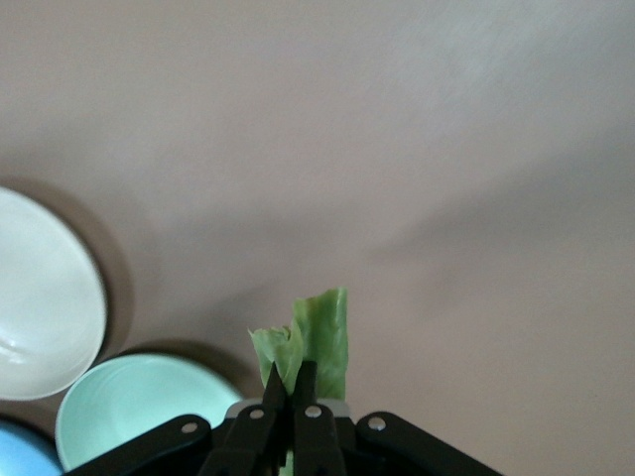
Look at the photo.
Could you estimate how far pixel x=269, y=262 is from the camera, in cm? Reply in plain English. 32.1 centimeters.
does pixel x=504, y=236 exceed 17 centimeters in distance from the camera yes
Work out how far pixel x=517, y=116 is from the camera's viewpoint. Use cm. Reply in plain English. I'd estimate 27.5 centimeters.
Is pixel x=558, y=49 at a shallower depth than pixel x=417, y=431? no
Is pixel x=328, y=95 more than 10 centimeters from where the picture was taken? yes
Please report the distance between the lens and pixel x=484, y=162. Use cm. Reply in plain English. About 28.4 centimeters from the camera.
How far does pixel x=417, y=431 sit from pixel x=328, y=95, in cm? Reply in plain English. Roughly 24.1 centimeters in a straight line.
